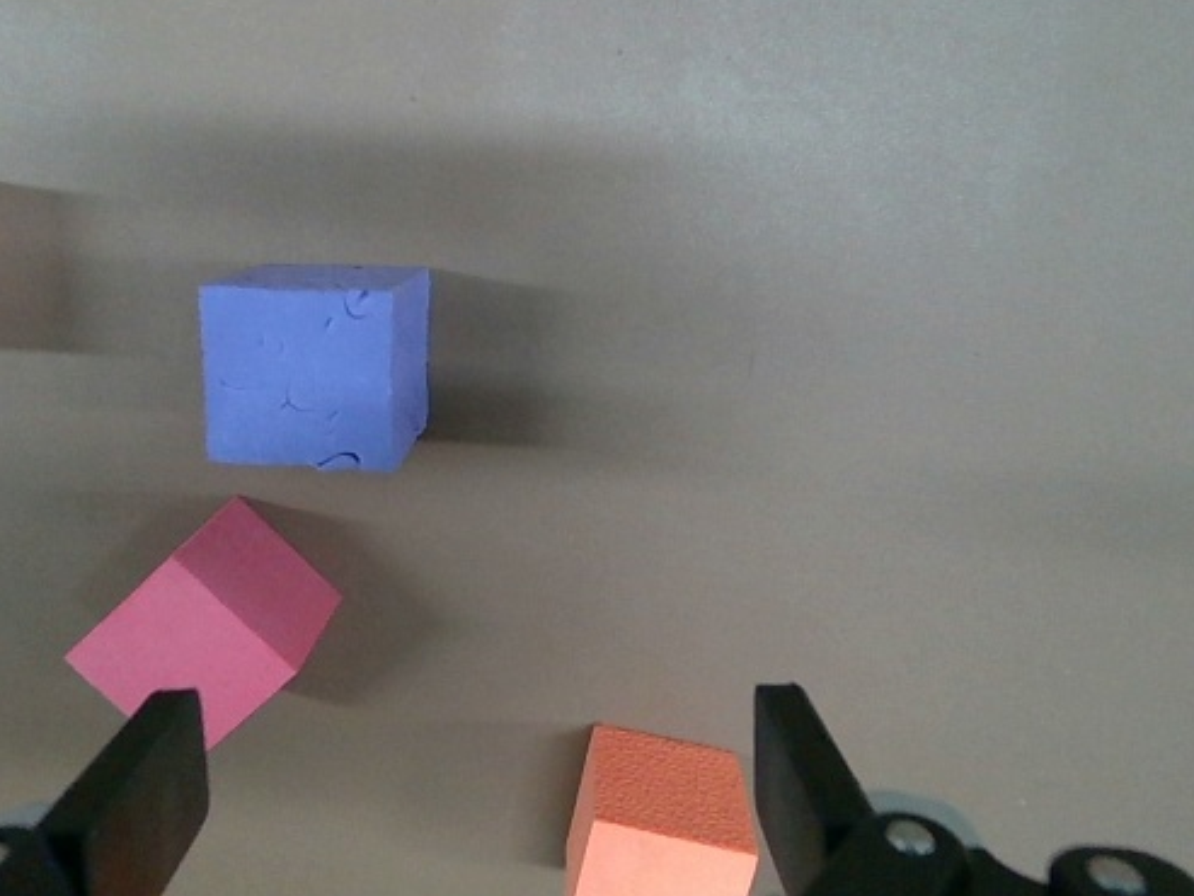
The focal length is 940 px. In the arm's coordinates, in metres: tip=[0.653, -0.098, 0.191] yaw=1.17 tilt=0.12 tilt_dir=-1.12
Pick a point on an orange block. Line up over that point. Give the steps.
Orange block: pixel (667, 834)
Spot straight below the gripper: (551, 410)
Error right in the picture ~ 0.043 m
Error up in the picture ~ -0.139 m
Picture right, in the arm's axes = (cos(yaw), sin(yaw)) = (cos(1.17), sin(1.17)) = (0.390, 0.921)
Picture up, in the arm's axes = (-sin(yaw), cos(yaw)) = (-0.921, 0.390)
Move = error right * picture right + error up * picture up = 0.043 * (0.390, 0.921) + (-0.139) * (-0.921, 0.390) = (0.145, -0.015) m
Target = tip + move = (0.653, -0.098) + (0.145, -0.015) = (0.798, -0.113) m
Length of the move = sqrt(0.145**2 + (-0.015)**2) = 0.146 m
Lined up to begin with (within 0.02 m)? 0.146 >= 0.02, so no
